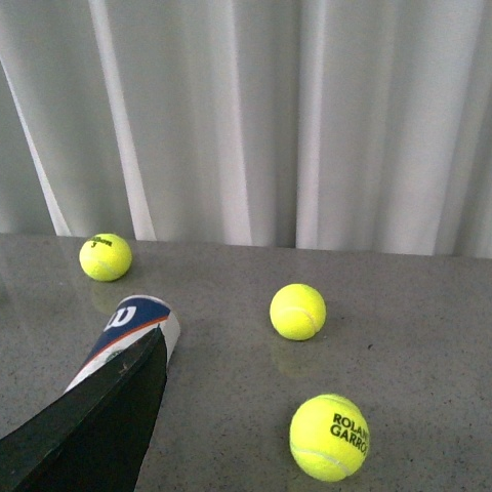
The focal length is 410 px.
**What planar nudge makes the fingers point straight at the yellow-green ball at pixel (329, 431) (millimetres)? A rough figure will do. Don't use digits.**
eighteen millimetres to the right, two hundred seventeen millimetres down

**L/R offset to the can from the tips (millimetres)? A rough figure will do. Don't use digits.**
one hundred seventy-three millimetres to the left

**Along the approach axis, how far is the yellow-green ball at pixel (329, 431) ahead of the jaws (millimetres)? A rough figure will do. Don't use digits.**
one hundred thirty-four millimetres

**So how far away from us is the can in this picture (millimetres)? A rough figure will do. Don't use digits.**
four hundred twenty-one millimetres

